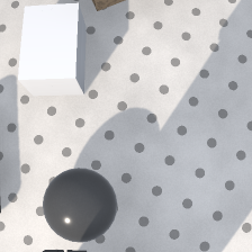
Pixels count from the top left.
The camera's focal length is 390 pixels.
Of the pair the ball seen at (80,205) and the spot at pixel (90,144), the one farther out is the spot at pixel (90,144).
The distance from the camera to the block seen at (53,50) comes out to 21.0 centimeters.
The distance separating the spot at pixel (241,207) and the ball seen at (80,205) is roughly 9.7 centimeters.
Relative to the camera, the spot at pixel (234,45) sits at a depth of 24.1 centimeters.
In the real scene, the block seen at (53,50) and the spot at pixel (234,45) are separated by 11.4 centimeters, point to point.
